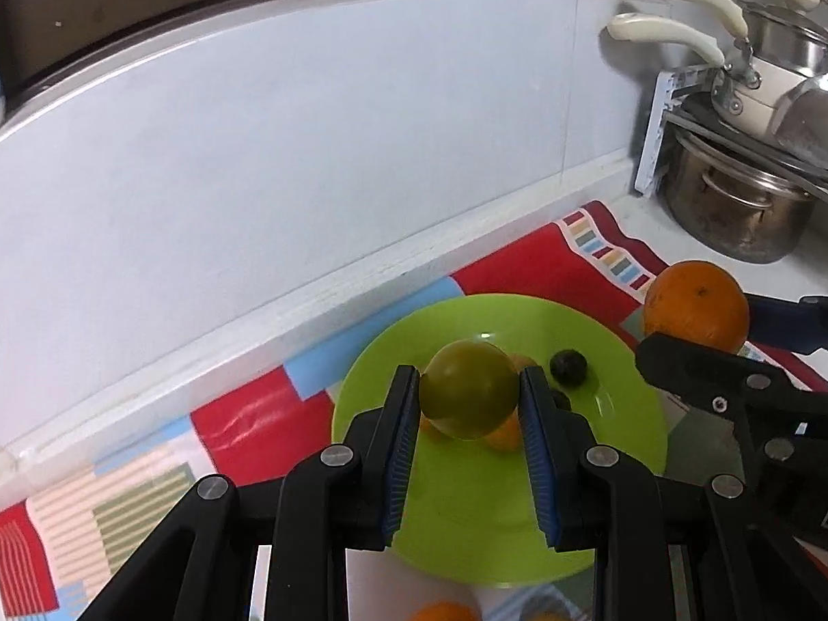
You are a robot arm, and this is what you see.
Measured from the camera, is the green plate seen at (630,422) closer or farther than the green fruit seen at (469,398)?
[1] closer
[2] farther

[2]

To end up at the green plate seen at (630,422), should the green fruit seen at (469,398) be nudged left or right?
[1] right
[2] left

[1]

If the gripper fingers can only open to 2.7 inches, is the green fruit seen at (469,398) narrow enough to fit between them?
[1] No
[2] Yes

[2]

